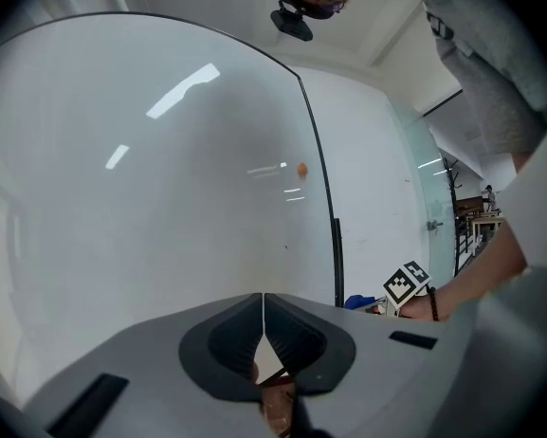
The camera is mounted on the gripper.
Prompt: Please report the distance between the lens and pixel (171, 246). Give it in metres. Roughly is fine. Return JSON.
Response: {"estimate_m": 0.15}

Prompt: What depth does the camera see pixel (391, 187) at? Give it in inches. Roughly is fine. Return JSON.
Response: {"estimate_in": 34}

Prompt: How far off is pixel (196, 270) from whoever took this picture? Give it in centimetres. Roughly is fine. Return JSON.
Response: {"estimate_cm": 16}

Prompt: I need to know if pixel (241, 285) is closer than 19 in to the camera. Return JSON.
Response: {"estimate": true}

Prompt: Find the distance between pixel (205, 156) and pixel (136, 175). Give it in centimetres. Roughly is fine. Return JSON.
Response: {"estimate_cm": 9}

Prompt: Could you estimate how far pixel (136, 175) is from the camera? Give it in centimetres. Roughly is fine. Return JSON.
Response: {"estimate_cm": 13}

